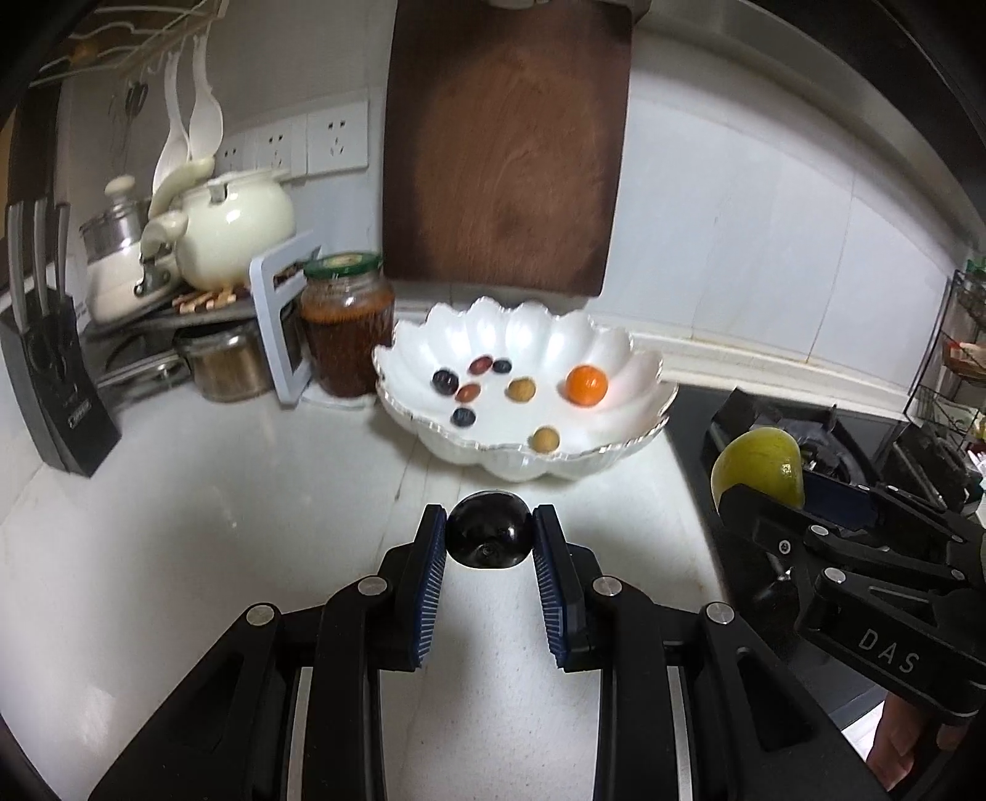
Q: If image x increased to the left instead, would the x of the orange fruit located at (587, 386) minus the x of the jar be negative or positive? Format: JSON
A: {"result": "negative"}
Q: Would the dark plum lead if the dark plum and the orange fruit located at (587, 386) got reeled in toward the camera together? Format: JSON
A: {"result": "yes"}
Q: Tearing strips off a print of this image starting at its bottom, which of the orange fruit located at (587, 386) or the dark plum is torn away first? Format: JSON
A: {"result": "the dark plum"}
Q: If the two objects were actually the same size, which would look bigger in the image, the jar or the dark plum? Format: JSON
A: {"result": "the dark plum"}
